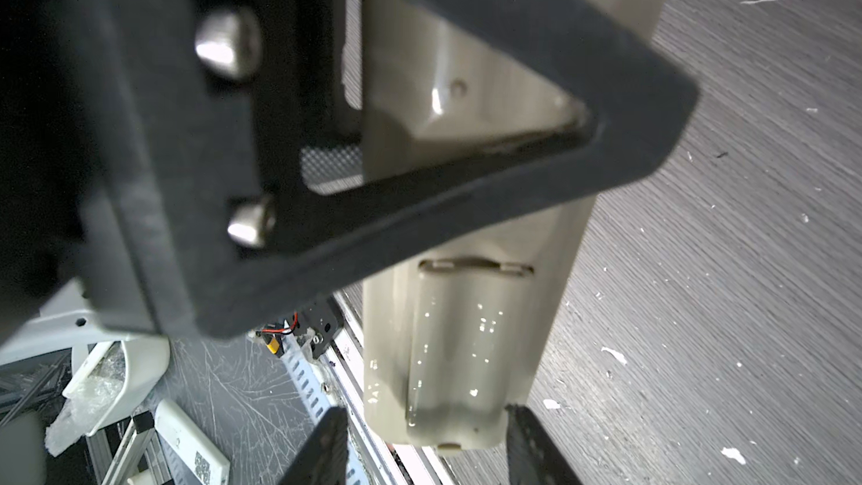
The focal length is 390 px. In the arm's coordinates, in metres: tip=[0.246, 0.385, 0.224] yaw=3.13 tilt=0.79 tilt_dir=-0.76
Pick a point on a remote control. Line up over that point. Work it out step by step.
Remote control: at (470, 335)
Where the gripper would land: (446, 412)
Error right in the picture: about 0.012 m
Error up in the picture: about 0.022 m
Picture right, in the arm's axes = (cos(yaw), sin(yaw)) = (cos(3.13), sin(3.13)) = (-1.000, 0.012)
Picture up, in the arm's axes = (-sin(yaw), cos(yaw)) = (-0.012, -1.000)
Move = error right * picture right + error up * picture up = 0.012 * (-1.000, 0.012) + 0.022 * (-0.012, -1.000) = (-0.012, -0.022) m
Goal = tip + move = (0.246, 0.385) + (-0.012, -0.022) = (0.234, 0.363) m
Distance to move = sqrt((-0.012)^2 + (-0.022)^2) = 0.025 m
Lined up already (within 0.02 m)? 0.025 >= 0.02, so no
